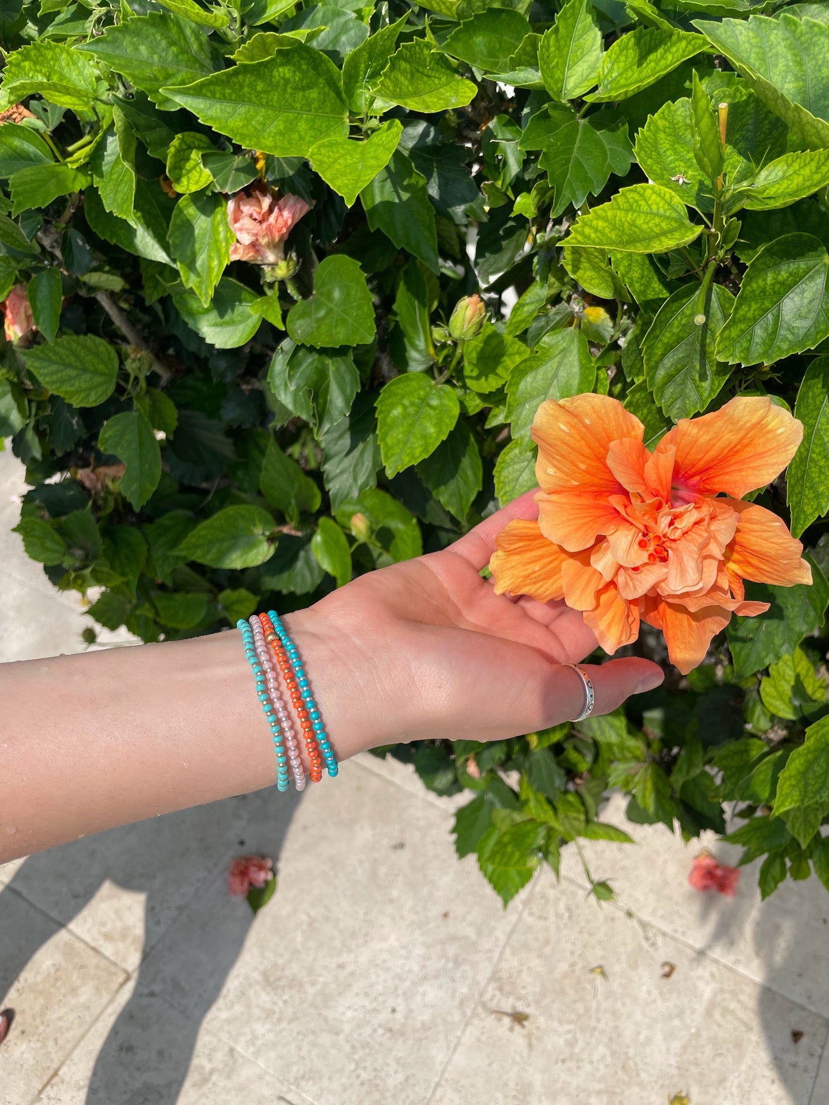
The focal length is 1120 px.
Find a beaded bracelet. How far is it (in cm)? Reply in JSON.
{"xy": [307, 698], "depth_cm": 43.5}
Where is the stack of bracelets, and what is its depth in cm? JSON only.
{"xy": [276, 705], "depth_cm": 43.3}
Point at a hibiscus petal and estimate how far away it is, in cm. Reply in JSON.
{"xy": [733, 446], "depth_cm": 34.9}
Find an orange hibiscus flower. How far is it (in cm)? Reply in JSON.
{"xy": [653, 520], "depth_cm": 36.0}
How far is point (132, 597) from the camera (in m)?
0.602
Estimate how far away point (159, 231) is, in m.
0.429
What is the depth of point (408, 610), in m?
0.470
